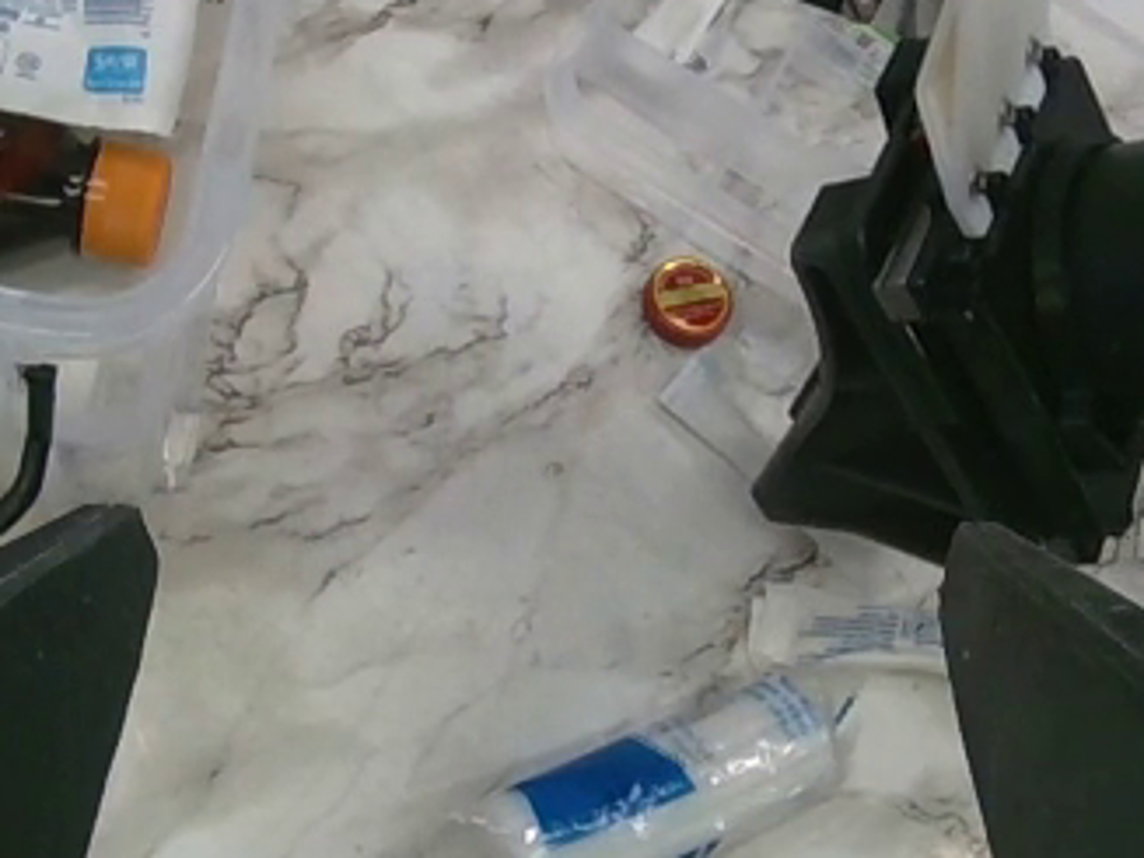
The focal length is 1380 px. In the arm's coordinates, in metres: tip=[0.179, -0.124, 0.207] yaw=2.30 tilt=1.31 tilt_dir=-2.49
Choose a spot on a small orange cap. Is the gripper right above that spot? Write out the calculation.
Small orange cap: at (127, 201)
Spot straight below the gripper: (328, 799)
Gap right in the picture ≈ -0.061 m
Gap up in the picture ≈ 0.130 m
Picture right, in the arm's axes = (cos(yaw), sin(yaw)) = (cos(2.30), sin(2.30)) = (-0.666, 0.746)
Picture up, in the arm's axes = (-sin(yaw), cos(yaw)) = (-0.746, -0.666)
Move = gap right · picture right + gap up · picture up = -0.061 · (-0.666, 0.746) + 0.130 · (-0.746, -0.666) = (-0.056, -0.132) m
Target = tip + move = (0.179, -0.124) + (-0.056, -0.132) = (0.123, -0.256) m
Length of the move = √((-0.056)² + (-0.132)²) = 0.143 m
Lined up (within 0.02 m)? 0.143 ≥ 0.02, so no
